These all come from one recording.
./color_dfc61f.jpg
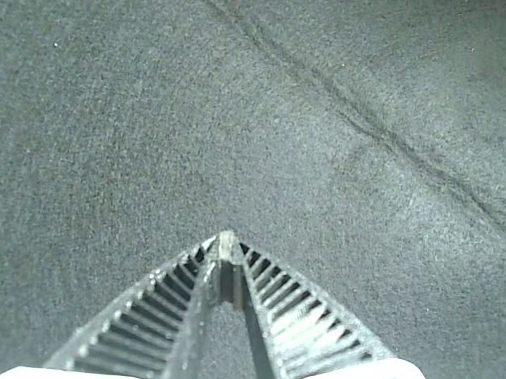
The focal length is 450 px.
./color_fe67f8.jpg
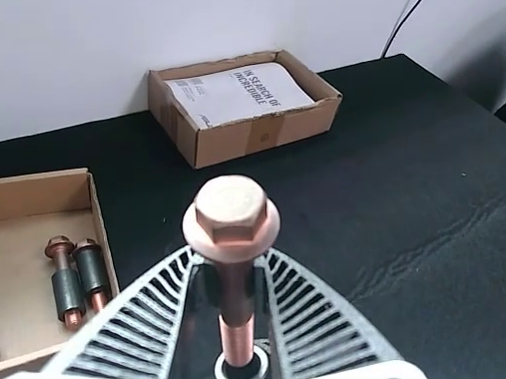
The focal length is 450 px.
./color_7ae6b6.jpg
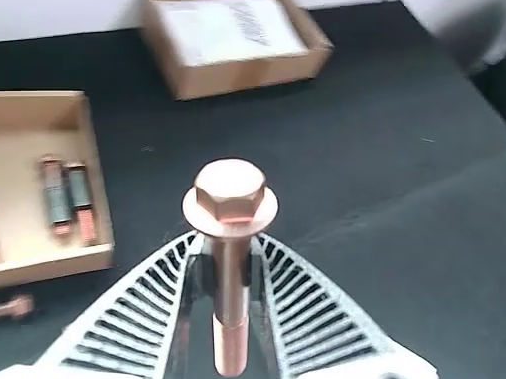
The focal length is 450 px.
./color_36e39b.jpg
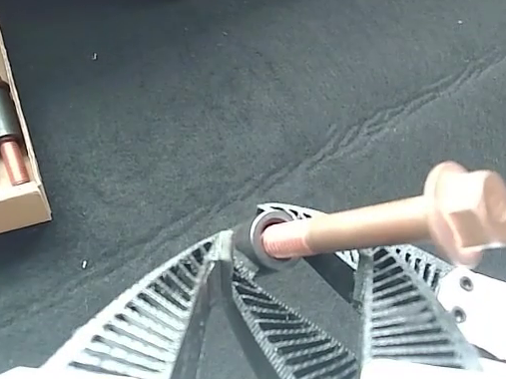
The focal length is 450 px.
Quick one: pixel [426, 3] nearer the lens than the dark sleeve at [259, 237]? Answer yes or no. no
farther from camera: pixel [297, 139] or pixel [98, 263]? pixel [297, 139]
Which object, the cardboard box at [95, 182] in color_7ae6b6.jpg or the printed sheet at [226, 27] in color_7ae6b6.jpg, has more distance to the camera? printed sheet
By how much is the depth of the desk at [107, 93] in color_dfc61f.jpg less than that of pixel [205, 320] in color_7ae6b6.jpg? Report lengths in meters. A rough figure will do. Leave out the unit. 0.19
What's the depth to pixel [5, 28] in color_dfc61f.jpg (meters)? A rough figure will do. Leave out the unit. 0.20
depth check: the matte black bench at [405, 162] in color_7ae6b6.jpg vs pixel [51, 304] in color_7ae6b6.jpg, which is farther matte black bench at [405, 162] in color_7ae6b6.jpg
